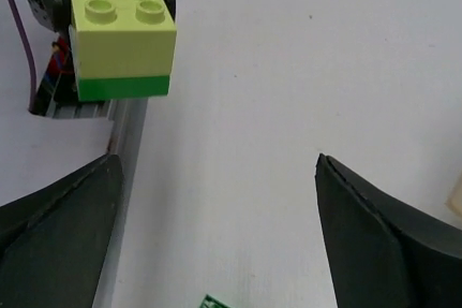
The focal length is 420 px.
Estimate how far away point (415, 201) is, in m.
0.39
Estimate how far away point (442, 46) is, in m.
0.49
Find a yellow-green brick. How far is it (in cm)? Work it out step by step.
Location: (124, 30)
Edge pixels: (73, 28), (174, 24)
Size in pixels = √((174 − 73)² + (28 − 24)²) = 101 px
Actual size ≈ 3.1 cm
Depth = focal length × actual size / size in pixels = 420 × 3.1 / 101 = 12.9 cm
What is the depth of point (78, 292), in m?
0.11
